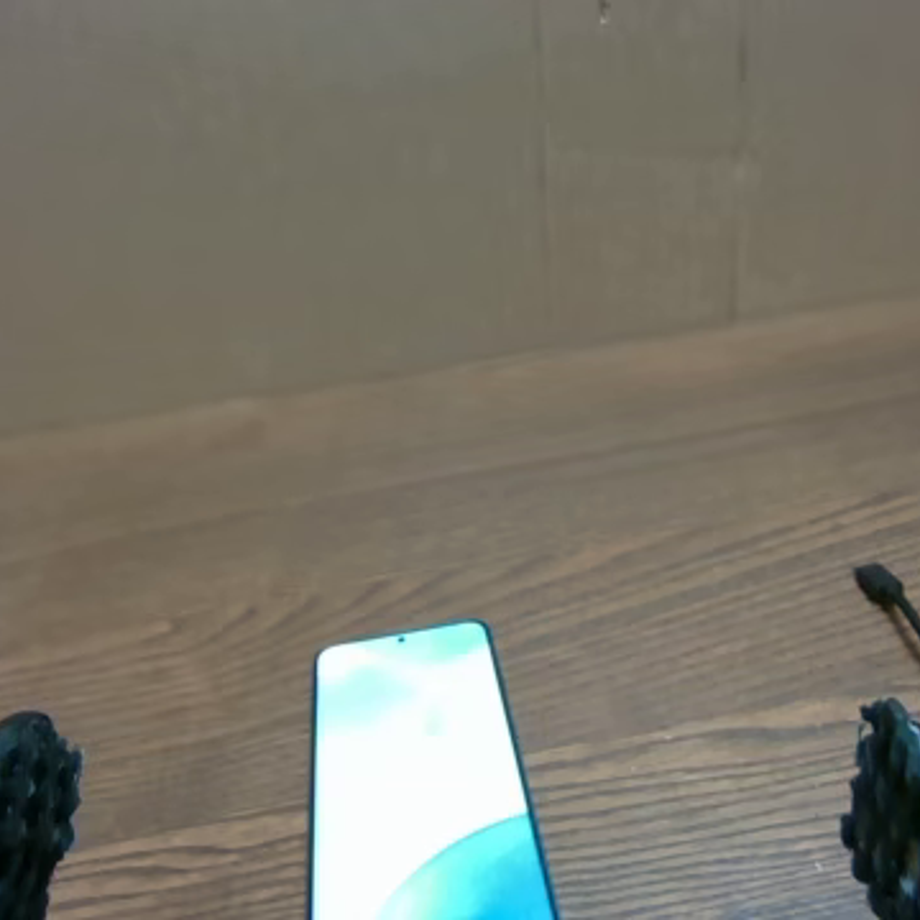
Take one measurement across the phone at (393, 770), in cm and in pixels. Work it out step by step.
True size ≈ 7.6 cm
Edges: (313, 770), (522, 770)
Apparent size = 522 - 313 = 209 px
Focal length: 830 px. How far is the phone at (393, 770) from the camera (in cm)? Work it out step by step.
Depth = focal length · true size / apparent size = 830 · 7.6 / 209 = 30.2 cm
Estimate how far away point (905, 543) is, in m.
0.390
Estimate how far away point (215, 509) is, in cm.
48.1
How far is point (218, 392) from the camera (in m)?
0.617
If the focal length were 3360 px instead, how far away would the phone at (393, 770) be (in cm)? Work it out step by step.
Depth = focal length · true size / apparent size = 3360 · 7.6 / 209 = 122.2 cm
